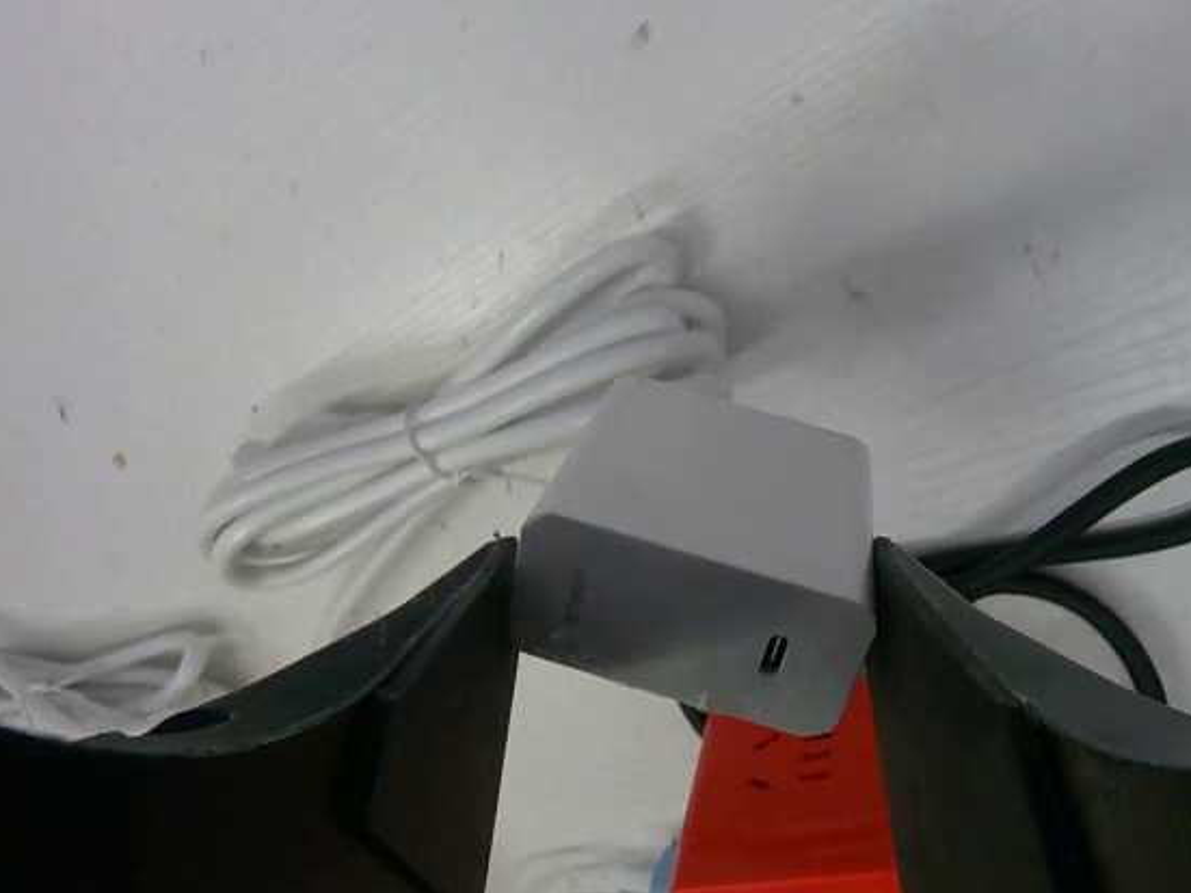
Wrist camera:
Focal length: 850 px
If the gripper ignored the item closer to the image's top edge, which of the white plug at pixel (705, 509) or the red socket at pixel (792, 837) would it pick?
A: the white plug
B: the red socket
B

Nudging the red socket at pixel (792, 837) so it sits further from the image's vertical centre line means moving it which way, right or left?
A: right
B: left
A

With only the camera's flash lighting them and equally reflective surfaces, which should I tell someone will look dimmer, the white plug at pixel (705, 509) or the red socket at pixel (792, 837)?
A: the white plug
B: the red socket
B

